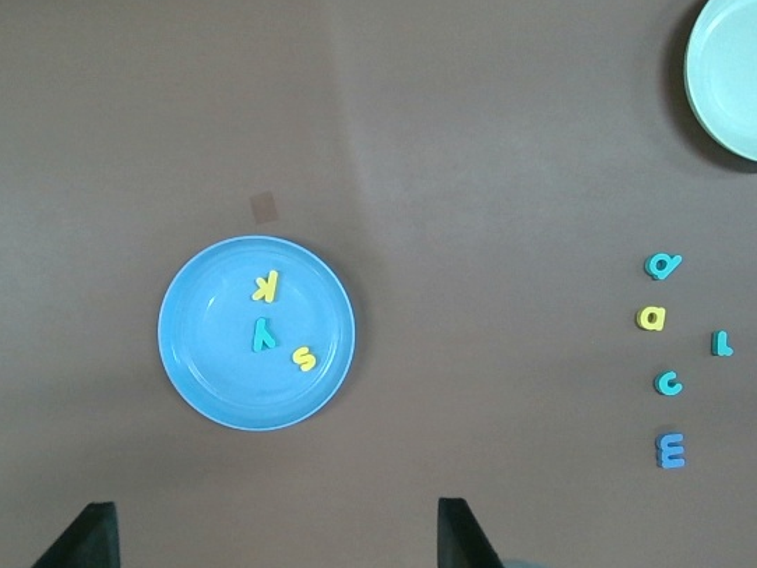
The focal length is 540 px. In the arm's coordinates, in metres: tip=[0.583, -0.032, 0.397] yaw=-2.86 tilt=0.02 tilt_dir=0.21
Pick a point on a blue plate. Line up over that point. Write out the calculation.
Blue plate: at (206, 349)
Where the gripper would land: (311, 332)
Error right in the picture ~ -0.111 m
Error up in the picture ~ -0.016 m
Picture right, in the arm's axes = (cos(yaw), sin(yaw)) = (cos(-2.86), sin(-2.86)) = (-0.961, -0.278)
Picture up, in the arm's axes = (-sin(yaw), cos(yaw)) = (0.278, -0.961)
Move = error right * picture right + error up * picture up = -0.111 * (-0.961, -0.278) + (-0.016) * (0.278, -0.961) = (0.102, 0.046) m
Goal = tip + move = (0.583, -0.032) + (0.102, 0.046) = (0.685, 0.014) m
Length of the move = sqrt(0.102**2 + 0.046**2) = 0.112 m
Lined up already (within 0.02 m)? 0.112 >= 0.02, so no
